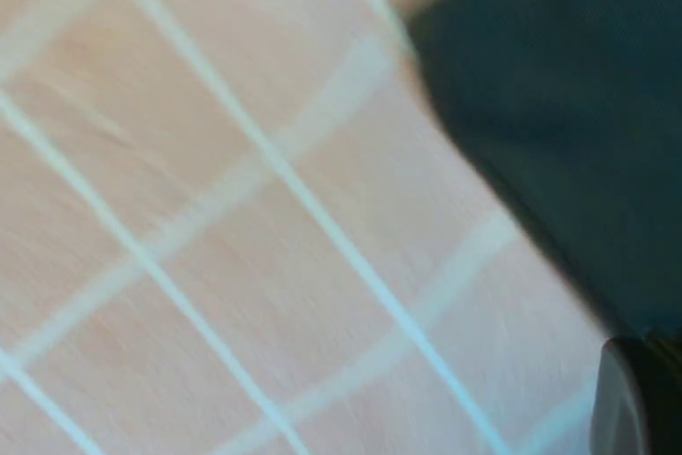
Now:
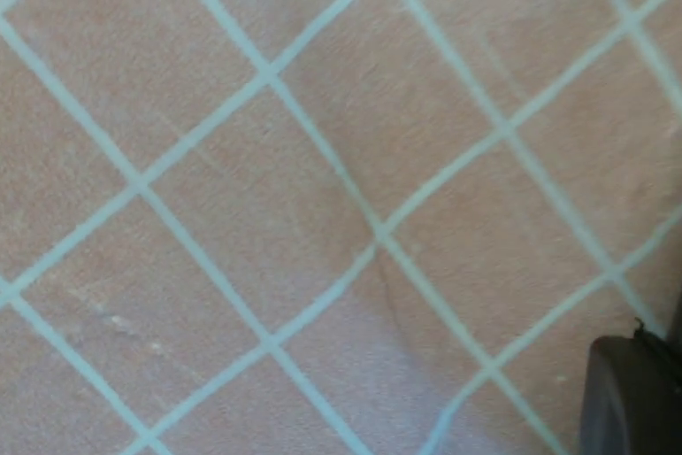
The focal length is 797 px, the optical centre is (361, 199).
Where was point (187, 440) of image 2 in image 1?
[181, 260]
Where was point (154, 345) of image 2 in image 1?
[146, 152]
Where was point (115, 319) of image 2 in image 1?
[102, 119]
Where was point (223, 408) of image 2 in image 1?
[221, 228]
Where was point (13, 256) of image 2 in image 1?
out of view
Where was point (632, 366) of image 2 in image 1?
on the gripper
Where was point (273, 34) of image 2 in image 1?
out of view
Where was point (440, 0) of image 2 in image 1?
out of view
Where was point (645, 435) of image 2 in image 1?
on the gripper
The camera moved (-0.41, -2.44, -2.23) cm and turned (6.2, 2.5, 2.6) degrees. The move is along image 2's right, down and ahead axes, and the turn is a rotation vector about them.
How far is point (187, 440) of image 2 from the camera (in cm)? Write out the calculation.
Same point in image 1: (181, 260)
Lens distortion: small
Corrected for the turn = (181, 260) rotated by (-6.2, -2.5, -2.6) degrees = (146, 358)
Disparity in y = 358 − 440 = -82 px
Pixels from centre = 358 − 199 = 159 px
Depth = (focal length × move down − pixels from centre × move ahead) ÷ disparity = (797 × (-2.44) − 159 × (-2.23)) ÷ (-82) = (-1944.68 − (-354.57)) ÷ (-82) = -1590.11 ÷ (-82) = 19.4 cm
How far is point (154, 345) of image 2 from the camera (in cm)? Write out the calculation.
Same point in image 1: (146, 152)
Lens distortion: small
Corrected for the turn = (146, 152) rotated by (-6.2, -2.5, -2.6) degrees = (108, 249)
Disparity in y = 249 − 345 = -96 px
Pixels from centre = 249 − 199 = 50 px
Depth = (focal length × move down − pixels from centre × move ahead) ÷ disparity = (797 × (-2.44) − 50 × (-2.23)) ÷ (-96) = (-1944.68 − (-111.5)) ÷ (-96) = -1833.18 ÷ (-96) = 19.1 cm
